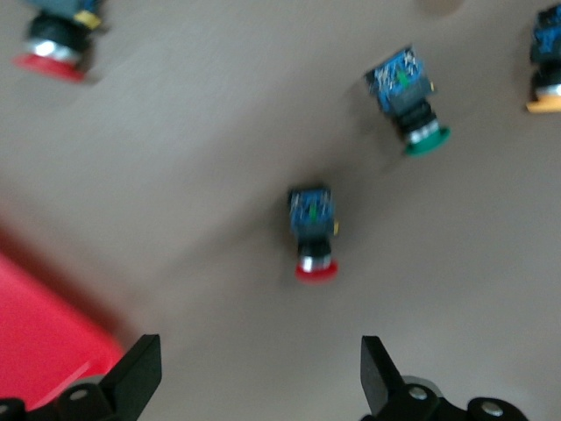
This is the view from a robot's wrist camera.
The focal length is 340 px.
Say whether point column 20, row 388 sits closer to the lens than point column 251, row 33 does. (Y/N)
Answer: N
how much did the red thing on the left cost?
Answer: can't tell that from a photo
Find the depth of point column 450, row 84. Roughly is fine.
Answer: roughly 29 cm
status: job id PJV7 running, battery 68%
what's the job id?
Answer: PJV7
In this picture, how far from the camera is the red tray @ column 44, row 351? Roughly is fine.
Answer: roughly 31 cm
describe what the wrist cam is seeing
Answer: Four small blue-and-black devices with colored ends lie on a plain grey surface, with part of a red object at the left and black gripper fingers along the bottom edge.
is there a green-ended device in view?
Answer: yes, upper right of center
